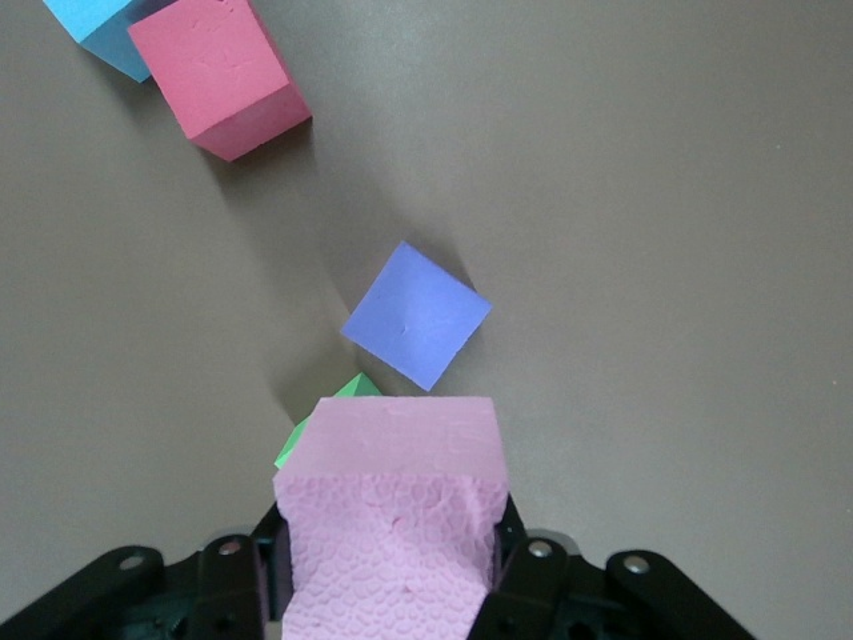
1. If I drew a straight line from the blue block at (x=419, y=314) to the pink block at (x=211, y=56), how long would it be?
About 166 mm
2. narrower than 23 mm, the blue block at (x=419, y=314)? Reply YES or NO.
NO
